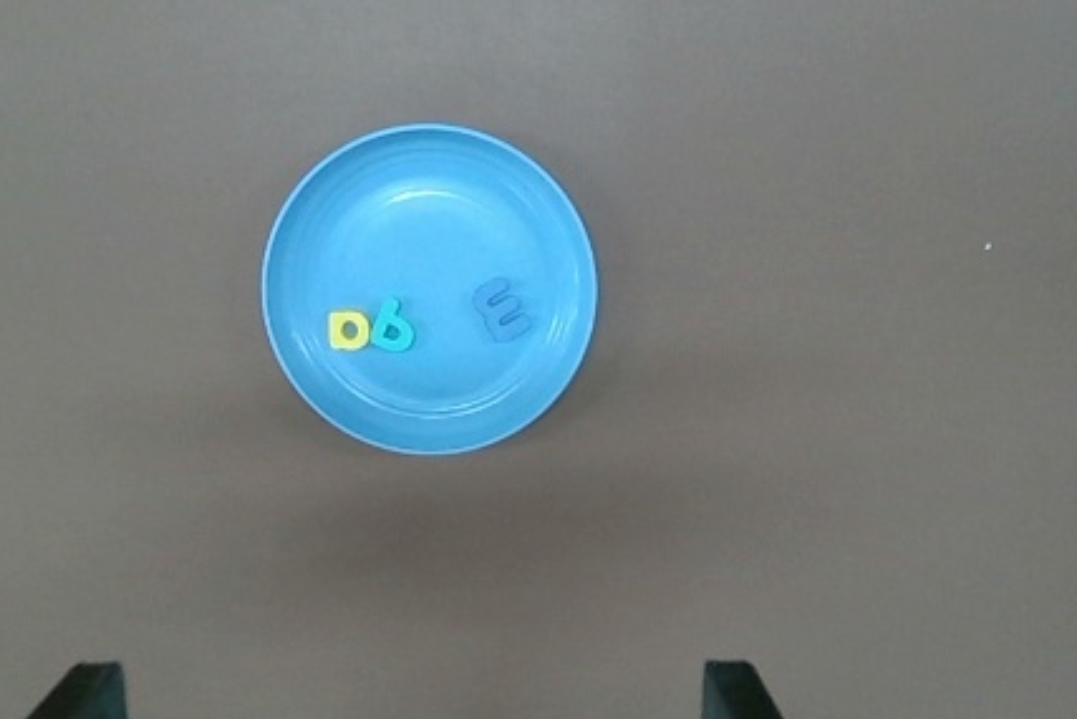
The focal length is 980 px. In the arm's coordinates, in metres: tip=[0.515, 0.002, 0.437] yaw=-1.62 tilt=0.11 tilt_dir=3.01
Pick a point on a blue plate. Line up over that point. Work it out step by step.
Blue plate: at (430, 263)
Going straight down, the gripper lands at: (469, 275)
Gap right in the image ≈ -0.023 m
Gap up in the image ≈ 0.008 m
Image right, in the arm's axes = (cos(yaw), sin(yaw)) = (cos(-1.62), sin(-1.62)) = (-0.049, -0.999)
Image up, in the arm's axes = (-sin(yaw), cos(yaw)) = (0.999, -0.049)
Move = gap right · image right + gap up · image up = -0.023 · (-0.049, -0.999) + 0.008 · (0.999, -0.049) = (0.009, 0.023) m
Target = tip + move = (0.515, 0.002) + (0.009, 0.023) = (0.524, 0.025) m
Length of the move = √(0.009² + 0.023²) = 0.025 m
Lined up before moving (within 0.02 m)? 0.025 ≥ 0.02, so no
